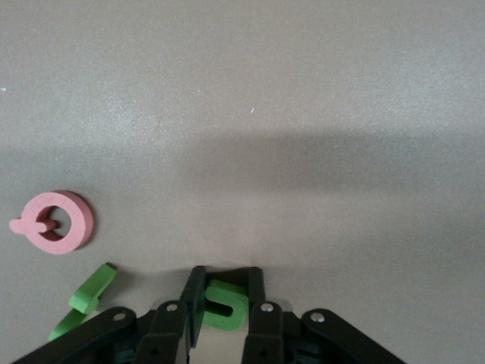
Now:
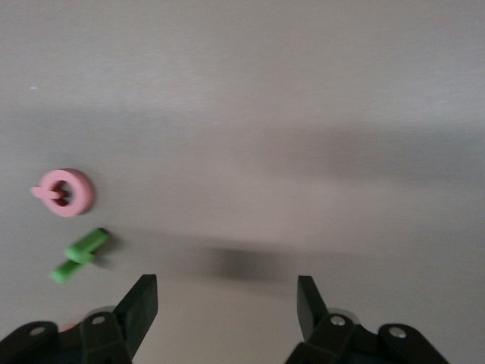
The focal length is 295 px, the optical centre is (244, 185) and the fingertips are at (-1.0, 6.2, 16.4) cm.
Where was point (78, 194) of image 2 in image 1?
[74, 222]
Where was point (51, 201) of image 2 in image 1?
[39, 236]
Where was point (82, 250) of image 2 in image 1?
[89, 295]
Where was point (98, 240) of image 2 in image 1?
[106, 280]
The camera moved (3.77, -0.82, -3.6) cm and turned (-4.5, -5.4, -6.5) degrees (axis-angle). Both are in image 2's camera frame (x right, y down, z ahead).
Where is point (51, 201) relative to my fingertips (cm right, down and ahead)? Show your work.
Same point in image 1: (39, 236)
Lens distortion: small
With the camera's turn undone = (39, 236) rotated by (4.5, 5.4, 6.5) degrees = (76, 190)
Disparity in x = 76 - 51 = 25 px
Pixels from centre = 76 - 244 = -168 px
Depth = (focal length * move right - pixels from centre * move ahead) / disparity = (295 * 3.77 - (-168) * (-3.6)) / 25 = (1112.15 - 604.8) / 25 = 507.35 / 25 = 20.3 cm
Right of the camera ~ -13.5 cm
Down from the camera ~ 1.1 cm
From the fingertips = (right, down, depth) - fingertips = (-13.5, 1.1, 20.3) - (-1.0, 6.2, 16.4) = (-12.5, -5.1, 3.9) cm
Between the fingers? no
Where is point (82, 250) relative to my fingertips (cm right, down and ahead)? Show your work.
Same point in image 1: (89, 295)
Lens distortion: small
With the camera's turn undone = (89, 295) rotated by (4.5, 5.4, 6.5) degrees = (117, 250)
Disparity in x = 117 - 82 = 35 px
Pixels from centre = 117 - 244 = -127 px
Depth = (focal length * move right - pixels from centre * move ahead) / disparity = (295 * 3.77 - (-127) * (-3.6)) / 35 = (1112.15 - 457.2) / 35 = 654.95 / 35 = 18.7 cm
Right of the camera ~ -10.4 cm
Down from the camera ~ 4.2 cm
From the fingertips = (right, down, depth) - fingertips = (-10.4, 4.2, 18.7) - (-1.0, 6.2, 16.4) = (-9.4, -2.0, 2.3) cm
Between the fingers? no
